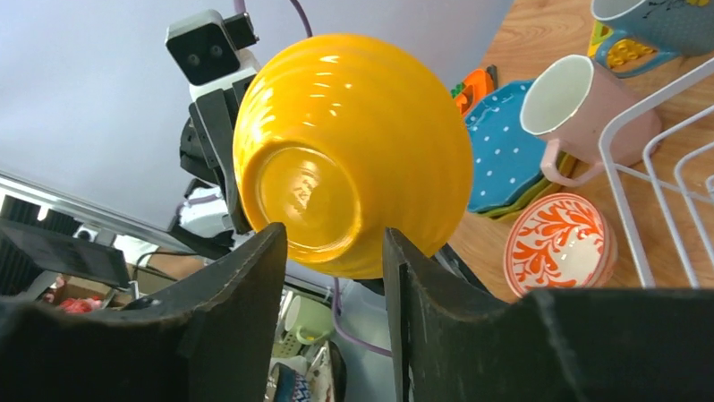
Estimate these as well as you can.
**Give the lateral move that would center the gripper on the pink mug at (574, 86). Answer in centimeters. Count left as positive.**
-22.9

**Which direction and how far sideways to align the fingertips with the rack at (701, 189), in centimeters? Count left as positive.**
-30.6

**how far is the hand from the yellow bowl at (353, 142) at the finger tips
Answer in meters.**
0.035

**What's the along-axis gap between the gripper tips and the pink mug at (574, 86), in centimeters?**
23.5

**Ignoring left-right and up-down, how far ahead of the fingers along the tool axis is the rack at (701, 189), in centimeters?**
12.3

